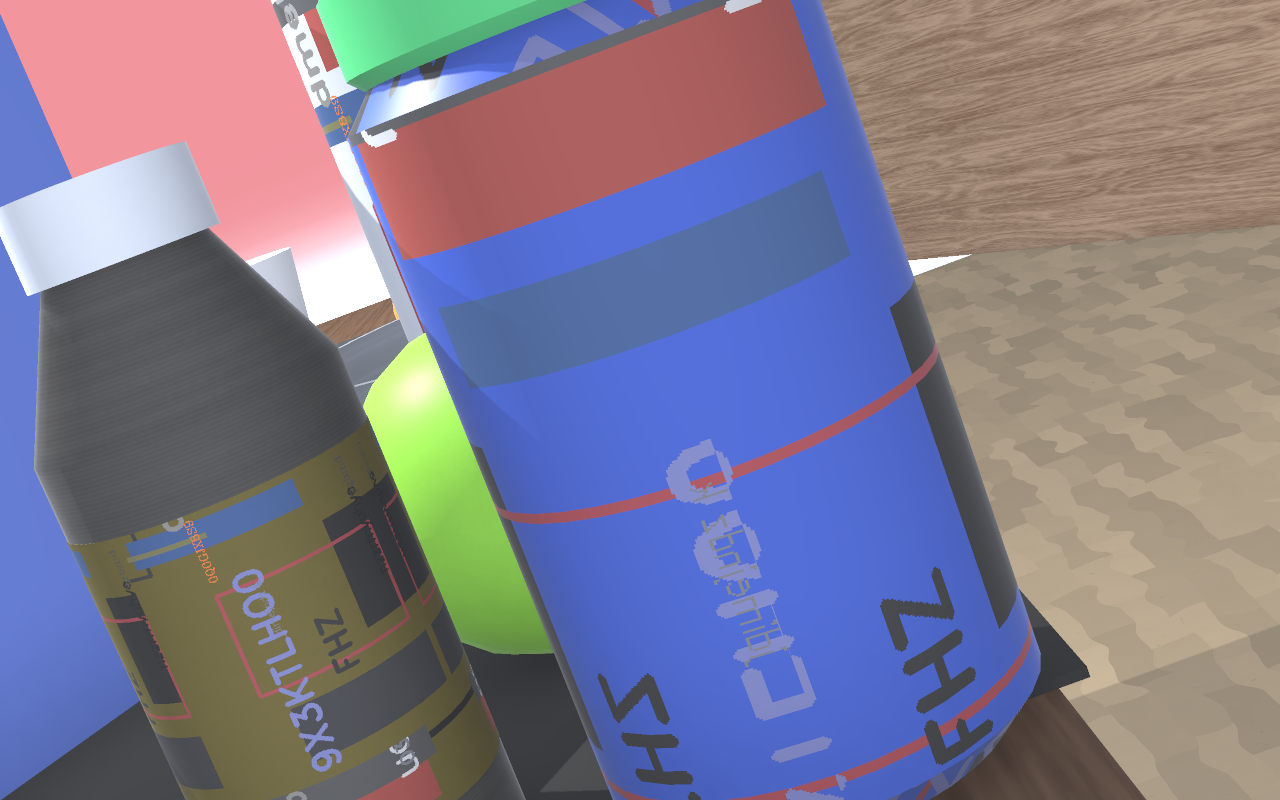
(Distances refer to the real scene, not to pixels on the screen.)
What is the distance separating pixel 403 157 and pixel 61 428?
6.6 centimetres

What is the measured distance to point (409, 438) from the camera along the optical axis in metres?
0.311

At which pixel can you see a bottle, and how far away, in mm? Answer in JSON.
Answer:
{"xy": [236, 509], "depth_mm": 230}

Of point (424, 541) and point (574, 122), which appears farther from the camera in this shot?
point (424, 541)

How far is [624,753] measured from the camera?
231 millimetres

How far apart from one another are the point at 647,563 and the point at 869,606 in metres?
0.030

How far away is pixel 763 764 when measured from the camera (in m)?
0.218

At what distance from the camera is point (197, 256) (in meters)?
0.238

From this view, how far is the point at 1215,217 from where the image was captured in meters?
4.075

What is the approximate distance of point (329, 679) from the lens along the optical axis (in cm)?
23.6

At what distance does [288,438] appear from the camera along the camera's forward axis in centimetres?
23.4

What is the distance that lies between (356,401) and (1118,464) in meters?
2.621

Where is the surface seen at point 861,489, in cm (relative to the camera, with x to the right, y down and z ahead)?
(2.9, 1.2, 21.3)

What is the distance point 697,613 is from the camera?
0.702ft

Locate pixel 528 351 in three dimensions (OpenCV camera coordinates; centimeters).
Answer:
(-1.4, -0.6, 21.1)

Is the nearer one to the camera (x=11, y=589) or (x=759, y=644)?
(x=759, y=644)

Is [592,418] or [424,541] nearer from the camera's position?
[592,418]
